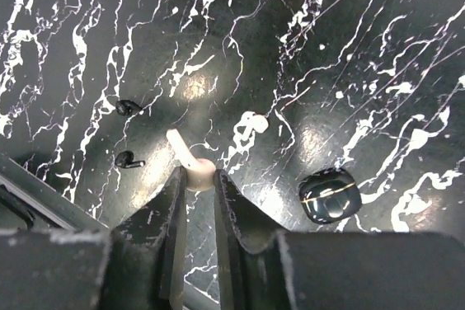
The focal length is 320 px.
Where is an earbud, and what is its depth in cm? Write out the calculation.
Pixel: (127, 108)
Opposite edges: (115, 108), (140, 108)
Size in the image = 140 - 115 = 25 px
Actual size ≈ 2.7 cm
Depth = focal length * actual size / size in the image = 320 * 2.7 / 25 = 34.6 cm
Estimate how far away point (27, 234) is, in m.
0.034
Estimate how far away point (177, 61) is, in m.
0.346
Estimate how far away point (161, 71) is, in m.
0.352
